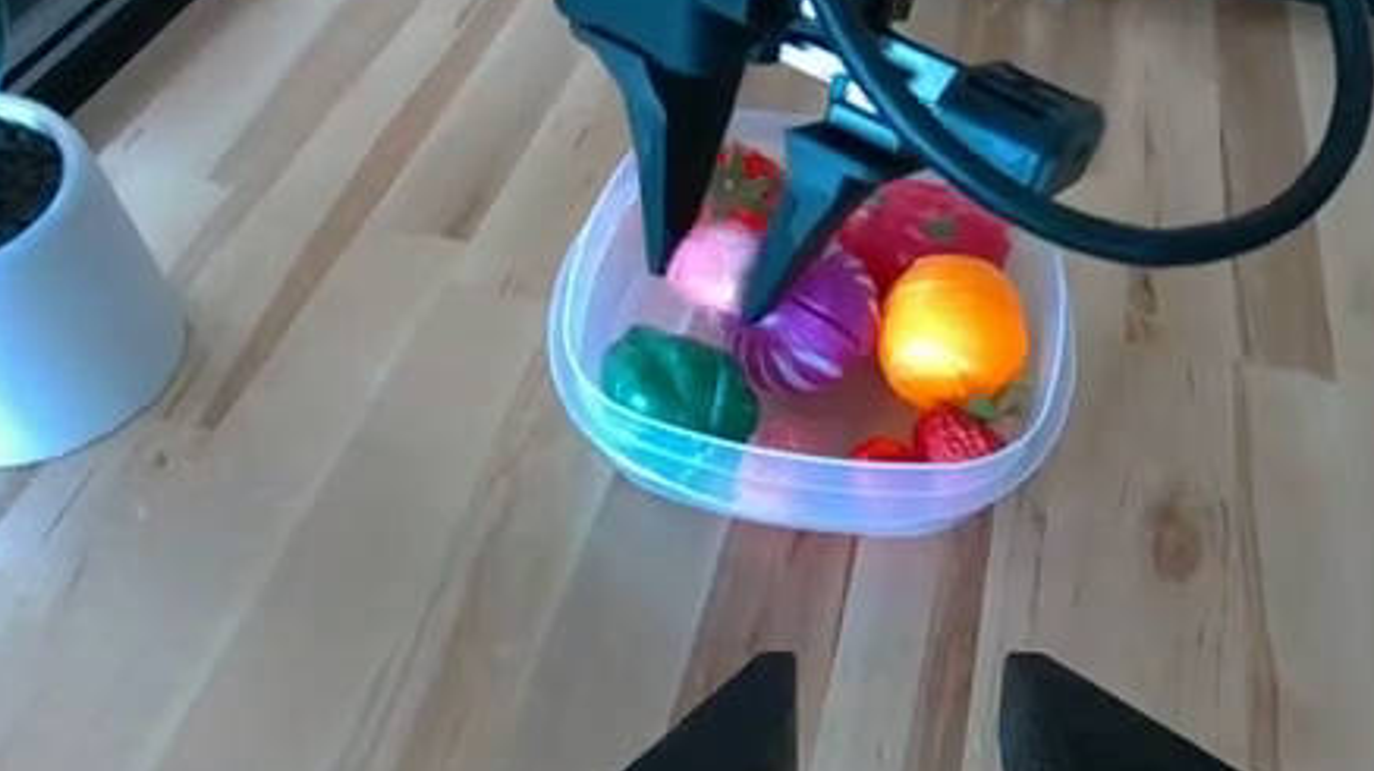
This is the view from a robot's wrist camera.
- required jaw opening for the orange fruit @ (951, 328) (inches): 1.9
